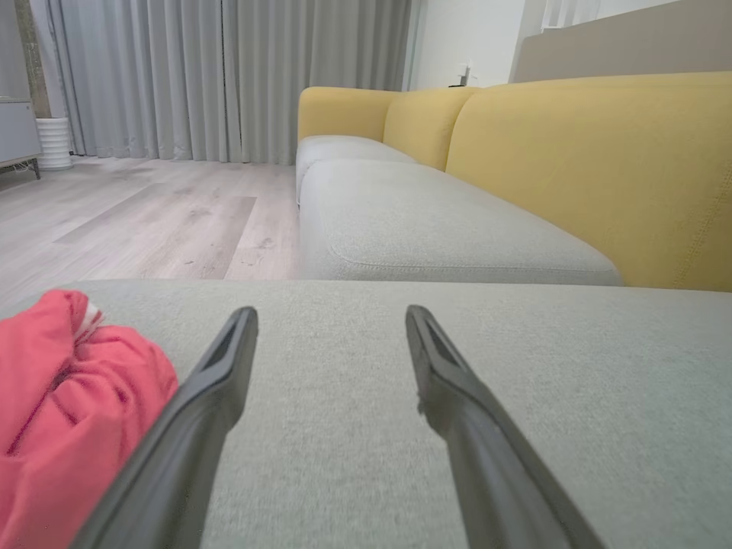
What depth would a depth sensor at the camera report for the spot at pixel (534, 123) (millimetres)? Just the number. 1078
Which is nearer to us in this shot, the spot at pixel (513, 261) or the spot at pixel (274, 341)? spot at pixel (274, 341)
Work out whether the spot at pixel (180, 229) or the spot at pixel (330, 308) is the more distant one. spot at pixel (180, 229)
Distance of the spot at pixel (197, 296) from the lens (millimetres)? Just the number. 366
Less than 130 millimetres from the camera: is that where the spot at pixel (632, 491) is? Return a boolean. false
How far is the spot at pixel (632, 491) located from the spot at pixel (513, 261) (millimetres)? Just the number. 488
